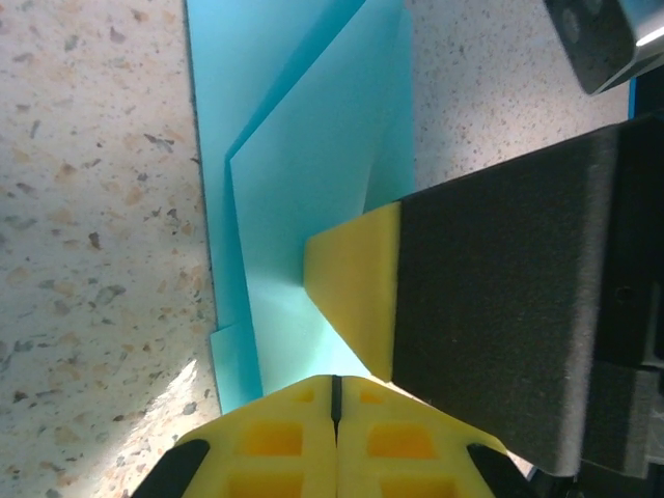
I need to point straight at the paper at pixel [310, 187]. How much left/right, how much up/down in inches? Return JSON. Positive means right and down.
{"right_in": -0.3, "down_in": -1.3}
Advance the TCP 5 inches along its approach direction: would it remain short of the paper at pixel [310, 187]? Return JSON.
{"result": false}
